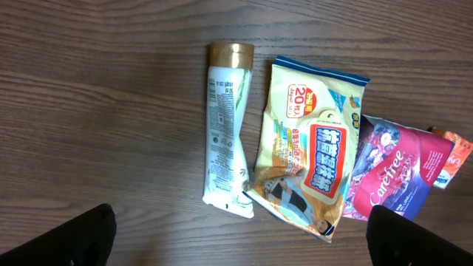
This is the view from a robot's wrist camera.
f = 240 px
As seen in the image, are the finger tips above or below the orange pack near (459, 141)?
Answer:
below
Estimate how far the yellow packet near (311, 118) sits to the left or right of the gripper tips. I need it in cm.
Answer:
right: 8.6
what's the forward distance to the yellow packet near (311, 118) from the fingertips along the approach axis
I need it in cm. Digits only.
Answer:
18.6
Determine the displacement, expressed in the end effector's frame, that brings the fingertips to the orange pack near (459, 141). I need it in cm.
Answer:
right: 30.2; down: 7.9; forward: 21.5
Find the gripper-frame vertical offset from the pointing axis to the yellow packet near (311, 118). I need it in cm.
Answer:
down: 3.4
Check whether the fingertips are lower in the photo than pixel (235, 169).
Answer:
yes
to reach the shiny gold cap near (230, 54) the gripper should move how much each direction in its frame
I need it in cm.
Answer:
left: 0.6; up: 3.7; forward: 18.4
